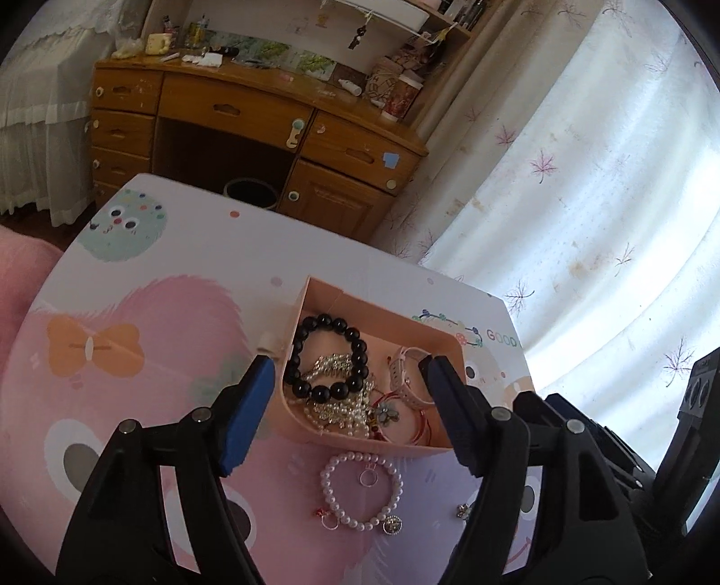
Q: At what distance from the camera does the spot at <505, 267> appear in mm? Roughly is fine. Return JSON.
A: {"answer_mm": 518}
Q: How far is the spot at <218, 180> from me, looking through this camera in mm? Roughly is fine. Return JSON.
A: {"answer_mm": 1002}
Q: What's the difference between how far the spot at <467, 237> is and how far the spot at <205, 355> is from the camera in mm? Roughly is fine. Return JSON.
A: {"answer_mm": 331}
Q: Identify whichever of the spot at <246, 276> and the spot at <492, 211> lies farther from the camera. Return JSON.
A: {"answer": "spot at <492, 211>"}
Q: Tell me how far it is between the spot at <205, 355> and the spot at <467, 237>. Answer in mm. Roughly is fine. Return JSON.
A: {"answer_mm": 508}
